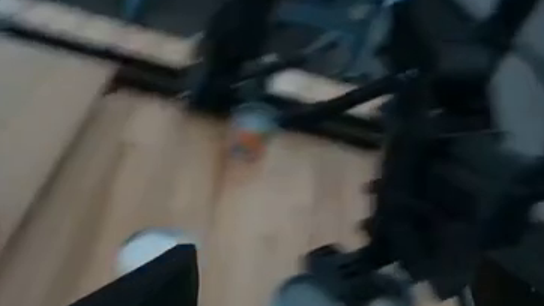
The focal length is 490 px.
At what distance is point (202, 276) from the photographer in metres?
0.553

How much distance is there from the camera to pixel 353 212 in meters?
0.702

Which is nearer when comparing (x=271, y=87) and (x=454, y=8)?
(x=454, y=8)

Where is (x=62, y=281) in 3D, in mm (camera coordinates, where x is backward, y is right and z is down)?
(-506, -216, 133)

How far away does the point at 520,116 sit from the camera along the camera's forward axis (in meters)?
3.010

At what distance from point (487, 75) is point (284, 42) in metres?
2.607

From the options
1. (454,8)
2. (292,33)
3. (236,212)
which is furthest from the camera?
(292,33)

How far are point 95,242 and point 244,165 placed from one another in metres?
0.242

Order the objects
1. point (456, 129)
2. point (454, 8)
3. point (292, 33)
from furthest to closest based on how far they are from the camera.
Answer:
1. point (292, 33)
2. point (454, 8)
3. point (456, 129)

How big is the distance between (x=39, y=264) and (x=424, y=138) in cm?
40.8

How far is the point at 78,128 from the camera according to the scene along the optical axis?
0.630 metres

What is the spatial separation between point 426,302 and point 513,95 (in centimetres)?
303.6

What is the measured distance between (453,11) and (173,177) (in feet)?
1.357

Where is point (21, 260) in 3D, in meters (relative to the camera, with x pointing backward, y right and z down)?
(-0.513, -0.260, 0.112)

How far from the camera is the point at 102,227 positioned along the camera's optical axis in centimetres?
57.0

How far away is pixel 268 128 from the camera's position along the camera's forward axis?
707 mm

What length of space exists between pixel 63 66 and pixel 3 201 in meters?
0.262

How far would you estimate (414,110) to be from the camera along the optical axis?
1.201 ft

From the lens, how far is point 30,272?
0.505 m

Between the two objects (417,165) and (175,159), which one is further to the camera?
(175,159)

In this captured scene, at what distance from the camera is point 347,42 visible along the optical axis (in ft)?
9.503

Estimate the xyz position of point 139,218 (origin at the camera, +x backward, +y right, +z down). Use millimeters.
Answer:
(-594, -160, 80)

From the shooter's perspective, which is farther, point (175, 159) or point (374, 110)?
point (374, 110)
